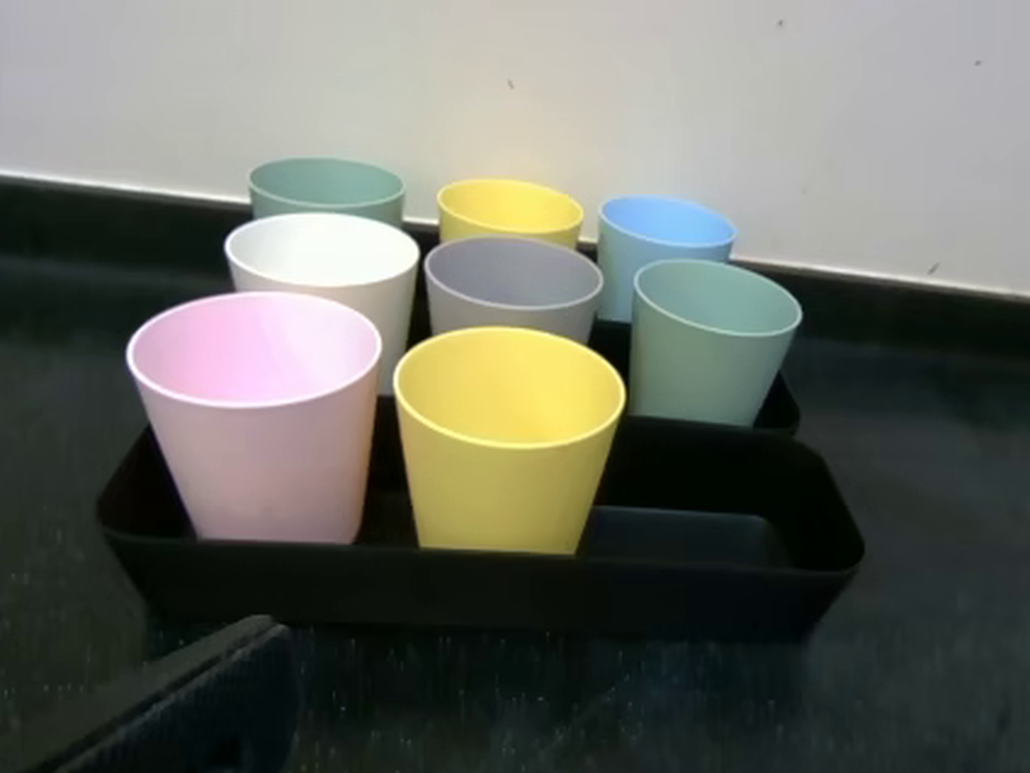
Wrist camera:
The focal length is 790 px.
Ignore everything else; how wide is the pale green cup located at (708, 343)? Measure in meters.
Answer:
Approximately 0.066m.
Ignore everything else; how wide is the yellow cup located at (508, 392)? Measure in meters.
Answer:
Approximately 0.066m.
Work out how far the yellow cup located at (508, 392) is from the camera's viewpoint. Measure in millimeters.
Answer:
Approximately 292mm.
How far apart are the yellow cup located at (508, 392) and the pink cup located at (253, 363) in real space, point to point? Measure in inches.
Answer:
Approximately 3.6in.
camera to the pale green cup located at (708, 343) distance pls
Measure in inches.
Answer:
Approximately 12.6in.
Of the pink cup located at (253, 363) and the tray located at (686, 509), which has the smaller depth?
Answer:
The pink cup.
